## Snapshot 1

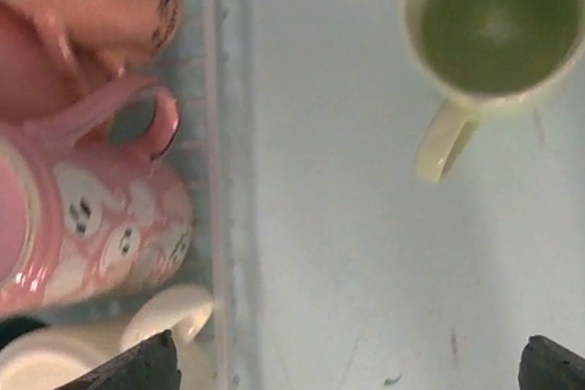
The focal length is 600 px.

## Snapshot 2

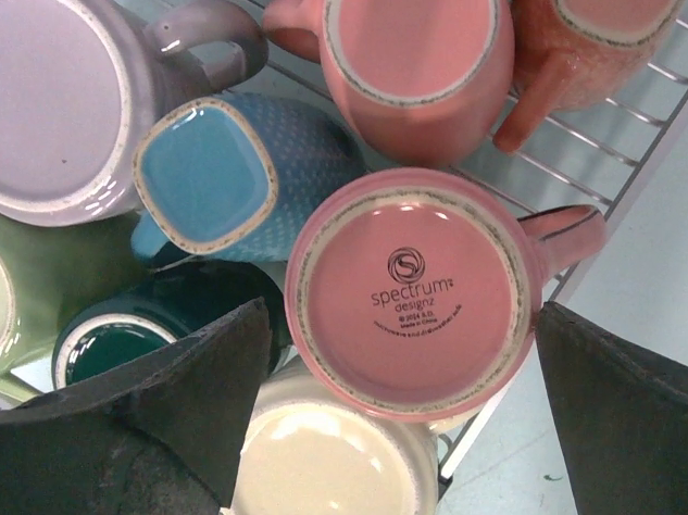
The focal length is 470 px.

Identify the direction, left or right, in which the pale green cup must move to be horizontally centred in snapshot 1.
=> Left
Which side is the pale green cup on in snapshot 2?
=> Left
